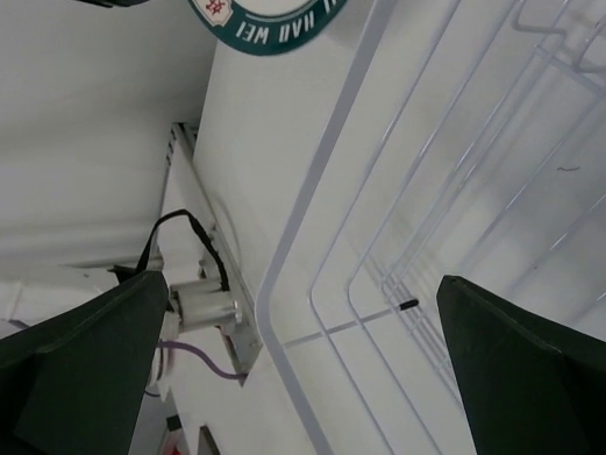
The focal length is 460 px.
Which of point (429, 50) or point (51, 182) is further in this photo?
point (51, 182)

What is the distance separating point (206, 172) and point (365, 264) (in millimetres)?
378

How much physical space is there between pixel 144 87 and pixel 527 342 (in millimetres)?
766

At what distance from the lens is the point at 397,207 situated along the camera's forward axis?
1.136 feet

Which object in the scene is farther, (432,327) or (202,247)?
(202,247)

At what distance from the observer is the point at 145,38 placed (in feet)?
2.246

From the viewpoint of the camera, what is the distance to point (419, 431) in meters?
0.353

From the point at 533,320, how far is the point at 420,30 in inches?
10.15

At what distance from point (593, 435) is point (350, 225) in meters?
0.329

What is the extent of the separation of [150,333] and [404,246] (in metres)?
0.236

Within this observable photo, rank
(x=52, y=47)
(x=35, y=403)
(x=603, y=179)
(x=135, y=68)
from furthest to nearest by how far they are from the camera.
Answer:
(x=135, y=68), (x=52, y=47), (x=603, y=179), (x=35, y=403)

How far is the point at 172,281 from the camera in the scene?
3.019 feet

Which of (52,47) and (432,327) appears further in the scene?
(52,47)

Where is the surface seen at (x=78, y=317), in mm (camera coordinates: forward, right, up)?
(104, -51, -20)

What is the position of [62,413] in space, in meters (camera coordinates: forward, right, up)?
(0.088, -0.046, -0.036)

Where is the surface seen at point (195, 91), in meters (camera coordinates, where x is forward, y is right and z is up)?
(0.790, -0.185, 0.236)

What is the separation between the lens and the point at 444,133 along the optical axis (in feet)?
0.983

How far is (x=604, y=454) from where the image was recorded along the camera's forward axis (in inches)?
2.69

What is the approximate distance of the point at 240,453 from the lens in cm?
69.3

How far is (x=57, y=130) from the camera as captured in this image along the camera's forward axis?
740mm

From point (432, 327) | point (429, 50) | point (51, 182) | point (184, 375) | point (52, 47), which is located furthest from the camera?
point (184, 375)

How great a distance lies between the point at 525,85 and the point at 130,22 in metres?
0.595

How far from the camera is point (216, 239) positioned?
0.663 meters
